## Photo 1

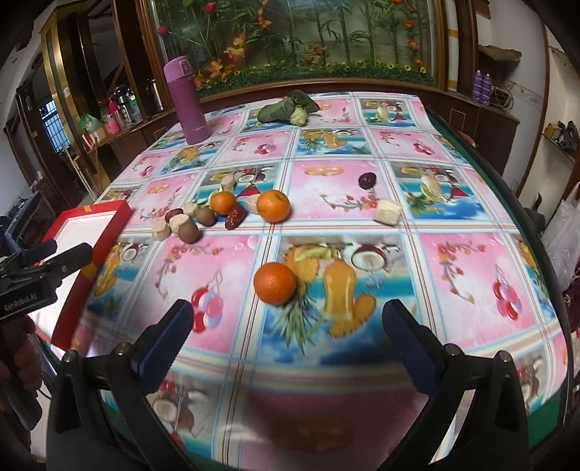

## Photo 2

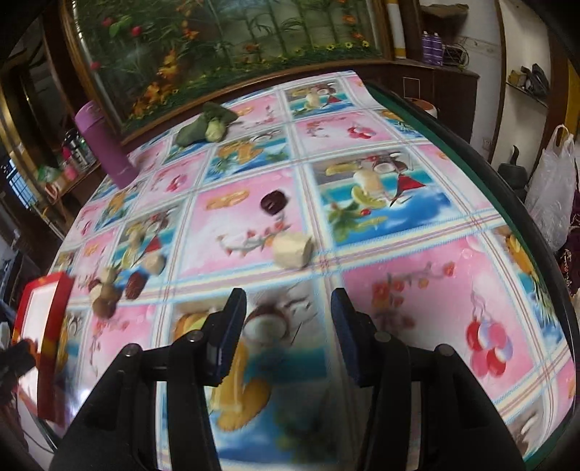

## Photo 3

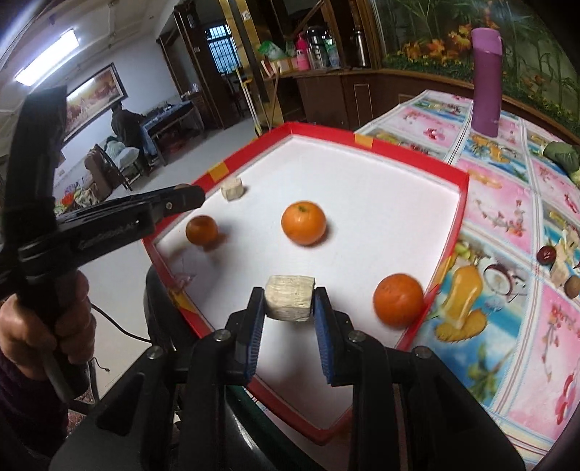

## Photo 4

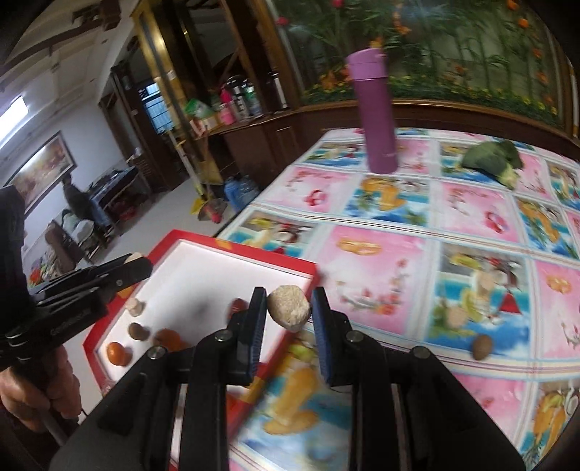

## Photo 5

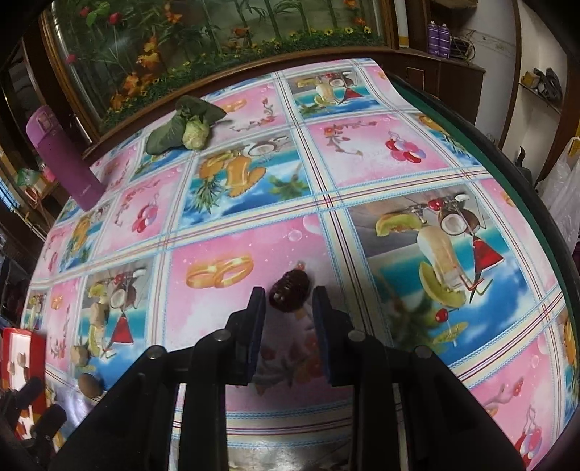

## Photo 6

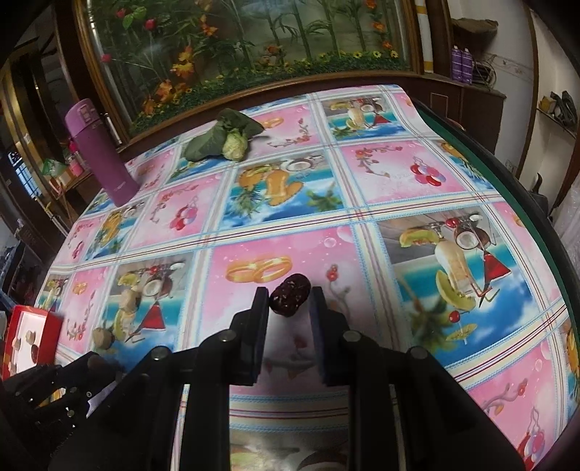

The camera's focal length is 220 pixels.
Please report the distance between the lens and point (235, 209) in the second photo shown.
Roughly 0.232 m.
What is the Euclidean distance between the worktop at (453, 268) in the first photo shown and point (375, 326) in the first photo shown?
About 0.101 m.
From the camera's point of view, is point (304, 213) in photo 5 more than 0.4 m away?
no
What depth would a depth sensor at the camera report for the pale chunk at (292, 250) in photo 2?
0.154 m.
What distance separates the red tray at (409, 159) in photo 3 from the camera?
Close to 0.215 m.
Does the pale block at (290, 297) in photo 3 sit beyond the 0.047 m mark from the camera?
yes
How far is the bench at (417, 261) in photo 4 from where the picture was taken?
0.216 m from the camera.
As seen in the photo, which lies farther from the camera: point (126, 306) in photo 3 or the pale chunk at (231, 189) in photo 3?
Point (126, 306) in photo 3, I'd say.
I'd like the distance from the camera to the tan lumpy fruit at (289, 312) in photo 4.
Approximately 0.117 m.
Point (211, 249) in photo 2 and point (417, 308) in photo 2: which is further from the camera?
Point (211, 249) in photo 2 is deeper.
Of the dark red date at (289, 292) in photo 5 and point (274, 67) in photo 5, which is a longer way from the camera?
The more distant is point (274, 67) in photo 5.
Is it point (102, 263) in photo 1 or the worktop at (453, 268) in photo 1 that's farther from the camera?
Point (102, 263) in photo 1, by depth.
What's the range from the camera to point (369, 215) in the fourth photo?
About 0.296 m from the camera.
